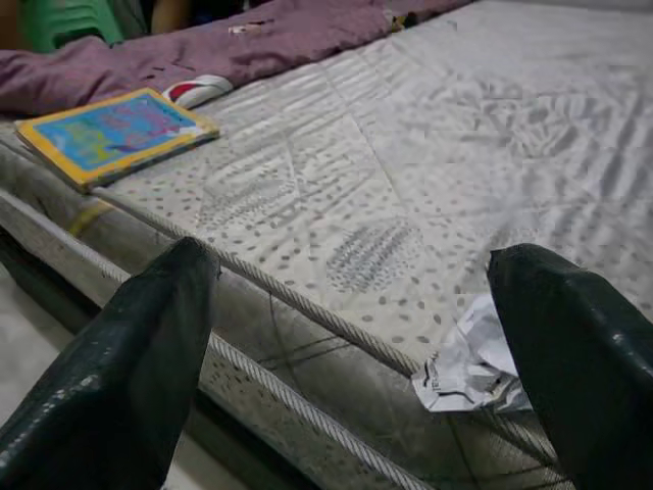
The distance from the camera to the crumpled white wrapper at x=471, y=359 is 24.4cm.
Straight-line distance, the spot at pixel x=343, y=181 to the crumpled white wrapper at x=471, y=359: 25.6cm.
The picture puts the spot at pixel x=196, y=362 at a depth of 8.5cm.
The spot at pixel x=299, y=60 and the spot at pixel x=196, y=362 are 78.0cm apart.
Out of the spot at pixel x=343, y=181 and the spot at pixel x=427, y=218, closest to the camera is the spot at pixel x=427, y=218.
